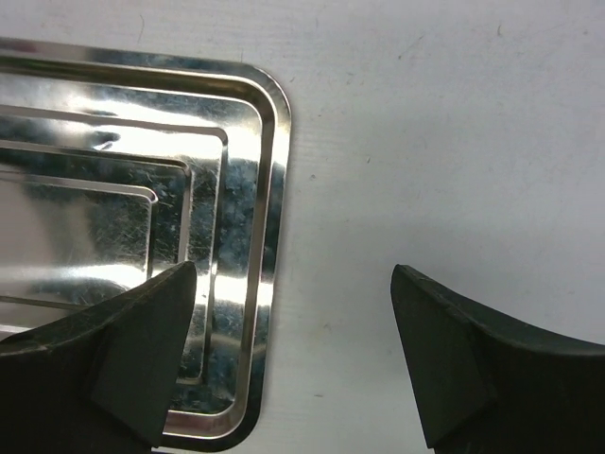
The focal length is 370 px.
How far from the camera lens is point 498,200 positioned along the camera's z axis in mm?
244

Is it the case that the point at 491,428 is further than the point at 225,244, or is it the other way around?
the point at 225,244

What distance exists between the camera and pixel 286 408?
0.849ft

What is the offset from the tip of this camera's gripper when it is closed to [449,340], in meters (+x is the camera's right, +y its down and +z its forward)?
(0.040, 0.010, -0.056)

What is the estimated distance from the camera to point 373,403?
0.258 meters

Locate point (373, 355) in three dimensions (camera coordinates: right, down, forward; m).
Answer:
(0.050, 0.089, 0.255)

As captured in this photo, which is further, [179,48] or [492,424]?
[179,48]

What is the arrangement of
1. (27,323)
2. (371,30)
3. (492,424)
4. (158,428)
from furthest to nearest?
1. (27,323)
2. (371,30)
3. (158,428)
4. (492,424)

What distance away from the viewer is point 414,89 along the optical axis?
9.37 inches

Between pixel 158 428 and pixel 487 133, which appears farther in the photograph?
pixel 487 133

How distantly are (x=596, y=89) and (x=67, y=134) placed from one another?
34.5 centimetres

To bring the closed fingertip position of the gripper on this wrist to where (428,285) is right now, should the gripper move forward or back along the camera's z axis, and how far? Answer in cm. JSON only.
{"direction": "back", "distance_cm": 3.3}

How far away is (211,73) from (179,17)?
45mm

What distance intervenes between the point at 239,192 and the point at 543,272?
0.688ft

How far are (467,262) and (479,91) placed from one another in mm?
112

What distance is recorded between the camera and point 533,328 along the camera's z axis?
8.3 cm

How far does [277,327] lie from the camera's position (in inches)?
9.97

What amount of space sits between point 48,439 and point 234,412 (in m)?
0.211

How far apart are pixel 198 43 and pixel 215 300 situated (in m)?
0.168

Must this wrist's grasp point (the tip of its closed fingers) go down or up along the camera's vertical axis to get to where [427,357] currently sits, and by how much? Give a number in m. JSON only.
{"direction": "down", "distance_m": 0.020}

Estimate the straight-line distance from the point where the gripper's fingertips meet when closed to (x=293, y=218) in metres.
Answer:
0.100

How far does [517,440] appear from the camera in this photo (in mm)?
69

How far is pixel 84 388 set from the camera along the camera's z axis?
72mm

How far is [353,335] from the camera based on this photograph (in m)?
0.253

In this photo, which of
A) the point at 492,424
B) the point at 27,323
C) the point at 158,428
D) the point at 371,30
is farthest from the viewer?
the point at 27,323

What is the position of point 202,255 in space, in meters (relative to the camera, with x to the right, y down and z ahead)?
(-0.065, 0.020, 0.248)

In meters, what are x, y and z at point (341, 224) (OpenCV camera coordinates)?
(0.027, -0.001, 0.247)
